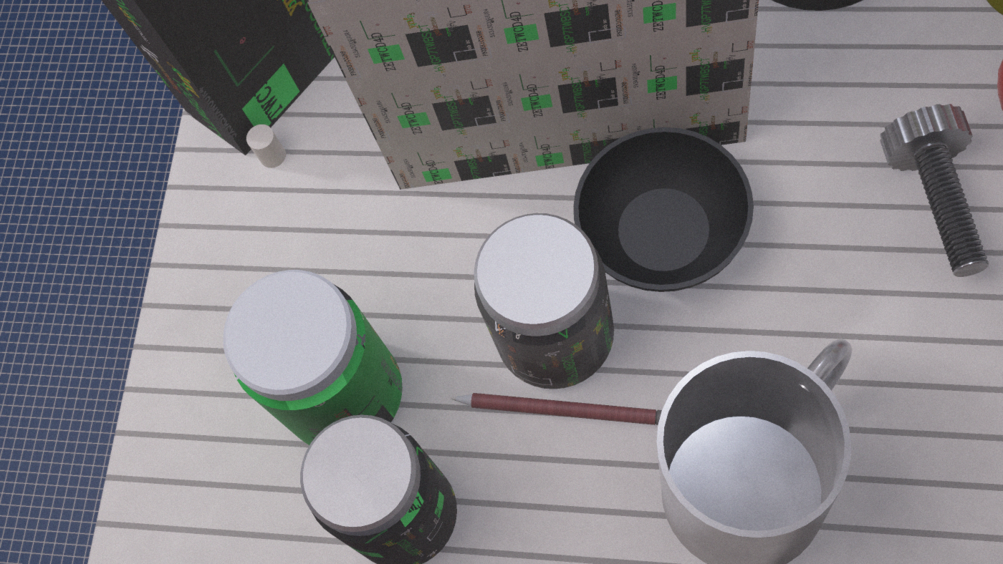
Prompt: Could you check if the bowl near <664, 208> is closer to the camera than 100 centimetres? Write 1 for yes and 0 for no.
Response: 1

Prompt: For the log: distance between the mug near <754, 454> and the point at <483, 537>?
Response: 15.5 centimetres.

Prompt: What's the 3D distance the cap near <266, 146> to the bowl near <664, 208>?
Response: 24.7 centimetres.

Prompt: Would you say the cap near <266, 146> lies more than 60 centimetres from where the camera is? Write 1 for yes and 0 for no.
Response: 1

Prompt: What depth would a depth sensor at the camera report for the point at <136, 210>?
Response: 179.0 centimetres.

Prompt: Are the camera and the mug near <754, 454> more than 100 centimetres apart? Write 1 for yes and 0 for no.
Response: 0

